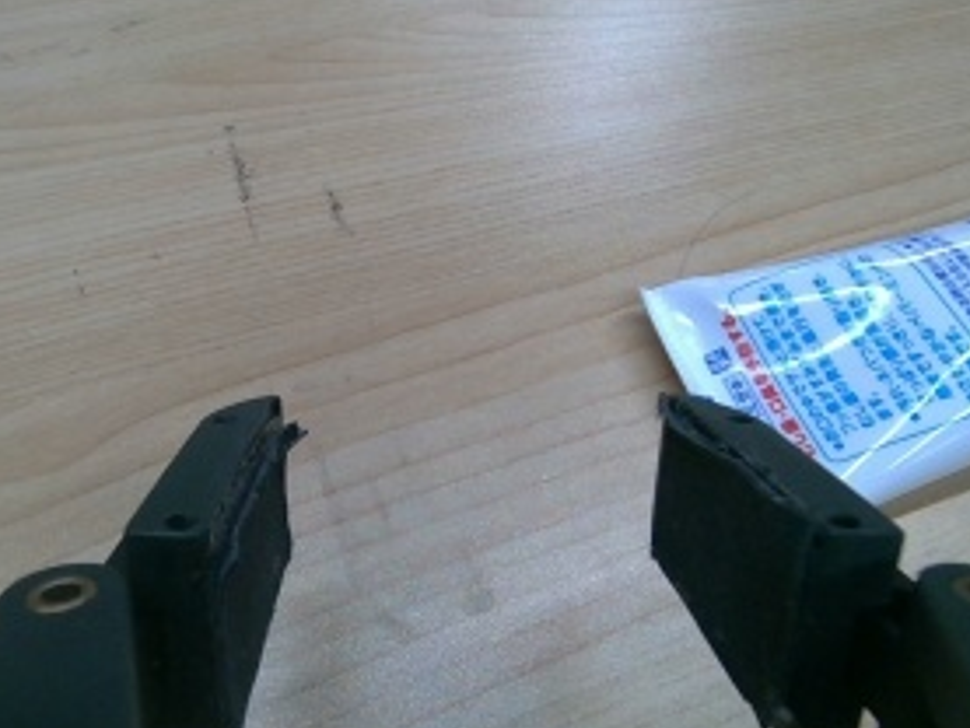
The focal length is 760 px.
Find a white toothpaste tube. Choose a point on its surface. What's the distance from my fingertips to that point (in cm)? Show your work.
Where the fingertips would meet: pixel (457, 460), depth ≈ 11.4 cm
White toothpaste tube: pixel (919, 348), depth ≈ 14.3 cm
Ahead = object depth − fingertip depth = 14.3 − 11.4 = 2.9 cm
Right of the fingertips ≈ 9.0 cm
Down from the fingertips ≈ -1.9 cm
Total distance = √(ahead² + right² + down²) = √(2.9² + 9.0² + (-1.9)²) = 9.6 cm
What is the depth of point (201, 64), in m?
0.219
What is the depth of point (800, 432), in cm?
14.6
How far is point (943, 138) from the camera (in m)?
0.199
